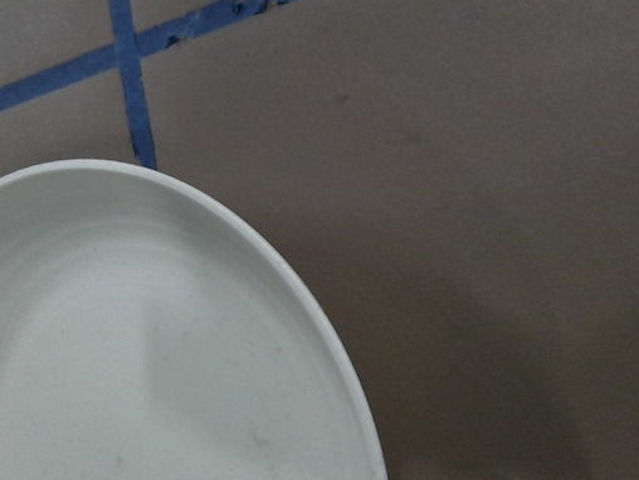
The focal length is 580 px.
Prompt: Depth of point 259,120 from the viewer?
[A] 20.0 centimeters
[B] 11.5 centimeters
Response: A

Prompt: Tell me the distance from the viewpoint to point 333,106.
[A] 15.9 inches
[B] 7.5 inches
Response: B

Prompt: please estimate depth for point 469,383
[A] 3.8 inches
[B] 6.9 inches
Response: B

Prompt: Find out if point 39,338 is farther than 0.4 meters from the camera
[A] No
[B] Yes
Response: A

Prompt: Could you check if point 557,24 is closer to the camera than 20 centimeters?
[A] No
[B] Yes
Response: B

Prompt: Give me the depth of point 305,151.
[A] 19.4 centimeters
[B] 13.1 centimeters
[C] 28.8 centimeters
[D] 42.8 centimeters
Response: A

